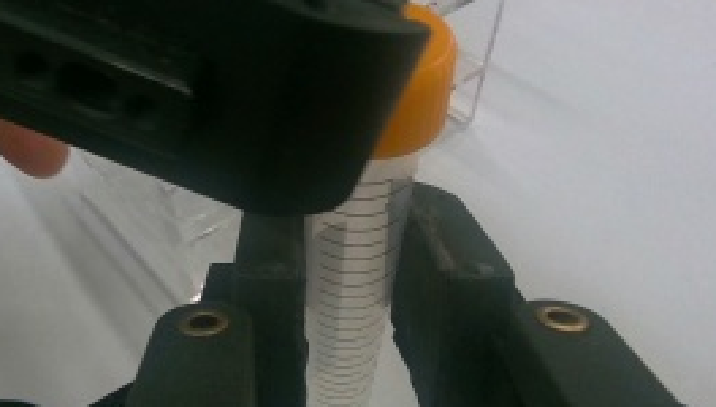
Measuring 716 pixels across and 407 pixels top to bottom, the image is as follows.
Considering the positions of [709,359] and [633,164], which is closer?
[709,359]

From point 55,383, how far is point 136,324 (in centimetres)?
3.1

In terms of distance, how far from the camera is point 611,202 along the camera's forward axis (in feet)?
0.81

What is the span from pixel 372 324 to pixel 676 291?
0.17m

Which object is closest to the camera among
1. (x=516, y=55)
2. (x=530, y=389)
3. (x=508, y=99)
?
(x=530, y=389)

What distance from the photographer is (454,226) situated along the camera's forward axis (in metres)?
0.09

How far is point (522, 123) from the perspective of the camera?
0.28m

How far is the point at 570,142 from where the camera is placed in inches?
10.73

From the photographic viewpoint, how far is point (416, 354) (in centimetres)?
8.6

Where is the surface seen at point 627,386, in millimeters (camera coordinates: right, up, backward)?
(28, -19, -63)

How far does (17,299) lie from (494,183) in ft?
0.62

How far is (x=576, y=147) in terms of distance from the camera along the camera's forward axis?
27.0cm

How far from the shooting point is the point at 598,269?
0.731 ft

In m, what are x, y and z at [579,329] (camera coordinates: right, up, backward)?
(0.026, -0.015, -0.072)

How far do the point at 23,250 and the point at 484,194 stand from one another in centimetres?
18.1

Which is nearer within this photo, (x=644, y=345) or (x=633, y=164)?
(x=644, y=345)

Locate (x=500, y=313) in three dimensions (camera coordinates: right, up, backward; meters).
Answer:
(0.018, -0.014, -0.077)

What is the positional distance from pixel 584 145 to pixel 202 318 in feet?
0.78

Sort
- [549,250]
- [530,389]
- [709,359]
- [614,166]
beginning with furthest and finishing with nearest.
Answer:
[614,166] > [549,250] > [709,359] > [530,389]

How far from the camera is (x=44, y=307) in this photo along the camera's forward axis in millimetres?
195

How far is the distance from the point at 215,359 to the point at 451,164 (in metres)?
0.20

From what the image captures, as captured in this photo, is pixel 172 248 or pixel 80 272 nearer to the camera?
pixel 172 248

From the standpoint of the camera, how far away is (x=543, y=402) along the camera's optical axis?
0.06 m
